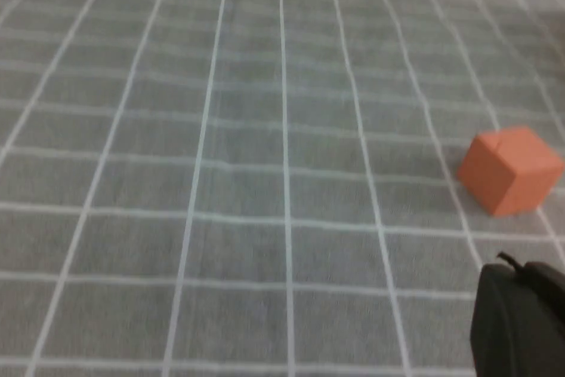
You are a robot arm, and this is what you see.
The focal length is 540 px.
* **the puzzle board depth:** No puzzle board in this image
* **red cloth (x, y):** Red cloth not found
